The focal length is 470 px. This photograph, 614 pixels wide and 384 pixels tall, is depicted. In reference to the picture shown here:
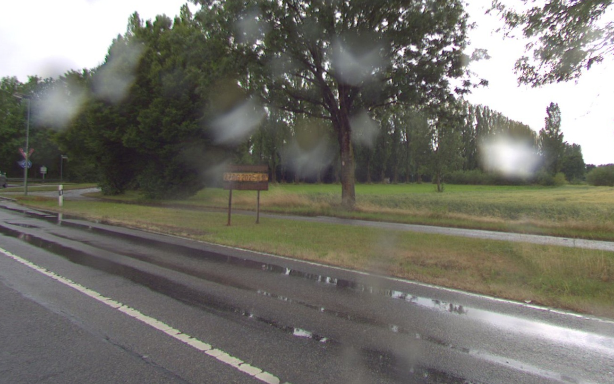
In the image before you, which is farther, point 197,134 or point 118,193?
point 118,193

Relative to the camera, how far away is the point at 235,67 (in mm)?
18929

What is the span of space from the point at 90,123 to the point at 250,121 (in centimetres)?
834

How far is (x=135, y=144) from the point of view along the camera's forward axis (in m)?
25.8

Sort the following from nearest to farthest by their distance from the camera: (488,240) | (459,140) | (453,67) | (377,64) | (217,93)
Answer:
1. (488,240)
2. (377,64)
3. (453,67)
4. (217,93)
5. (459,140)

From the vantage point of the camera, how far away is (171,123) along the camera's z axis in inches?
979

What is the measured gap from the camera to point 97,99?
2682 centimetres

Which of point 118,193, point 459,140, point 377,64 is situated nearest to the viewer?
point 377,64

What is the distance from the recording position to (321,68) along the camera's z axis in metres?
19.1

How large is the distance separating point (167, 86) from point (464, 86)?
14.8 metres

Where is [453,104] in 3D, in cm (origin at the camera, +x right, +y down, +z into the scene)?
(580, -335, 1805)

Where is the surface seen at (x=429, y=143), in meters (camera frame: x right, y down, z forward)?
(14.51, -5.50, 54.34)

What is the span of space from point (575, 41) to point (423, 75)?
6.78 meters

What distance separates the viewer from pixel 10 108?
66.9 metres

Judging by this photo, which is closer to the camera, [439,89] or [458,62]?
[458,62]

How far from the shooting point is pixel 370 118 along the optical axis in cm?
1982

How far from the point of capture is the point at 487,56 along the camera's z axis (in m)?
17.8

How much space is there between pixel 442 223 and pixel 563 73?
6.37 metres

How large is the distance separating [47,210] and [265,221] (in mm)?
10739

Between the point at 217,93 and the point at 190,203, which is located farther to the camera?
the point at 190,203

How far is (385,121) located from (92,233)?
569 inches

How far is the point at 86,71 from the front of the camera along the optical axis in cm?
3339

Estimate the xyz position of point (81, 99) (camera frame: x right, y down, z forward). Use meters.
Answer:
(-13.48, -5.46, 29.22)
